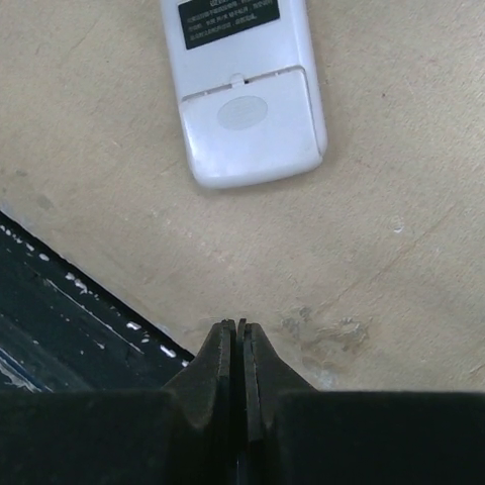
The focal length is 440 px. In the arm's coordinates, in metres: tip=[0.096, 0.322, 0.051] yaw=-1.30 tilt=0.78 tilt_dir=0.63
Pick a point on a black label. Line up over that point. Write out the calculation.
Black label: pixel (213, 19)
Spot straight below the gripper: (271, 302)
Error right in the picture ≈ -0.017 m
Error up in the picture ≈ 0.107 m
Picture right, in the arm's axes = (cos(yaw), sin(yaw)) = (cos(-1.30), sin(-1.30)) = (0.267, -0.964)
Picture up, in the arm's axes = (-sin(yaw), cos(yaw)) = (0.964, 0.267)
Move = error right * picture right + error up * picture up = -0.017 * (0.267, -0.964) + 0.107 * (0.964, 0.267) = (0.099, 0.045) m
Goal = tip + move = (0.096, 0.322) + (0.099, 0.045) = (0.195, 0.367) m
Length of the move = sqrt(0.099^2 + 0.045^2) = 0.109 m
Lined up to begin with (within 0.02 m)? 0.109 >= 0.02, so no
